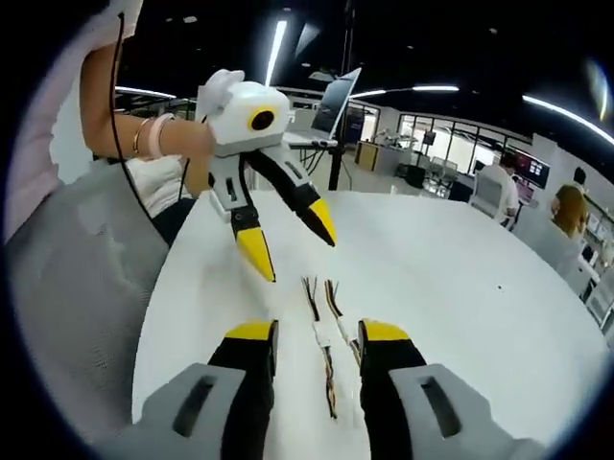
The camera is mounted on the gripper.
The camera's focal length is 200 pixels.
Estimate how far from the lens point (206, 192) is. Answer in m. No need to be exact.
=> Approximately 0.51 m.
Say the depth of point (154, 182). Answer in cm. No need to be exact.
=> Close to 61 cm.
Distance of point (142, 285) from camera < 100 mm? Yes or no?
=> No
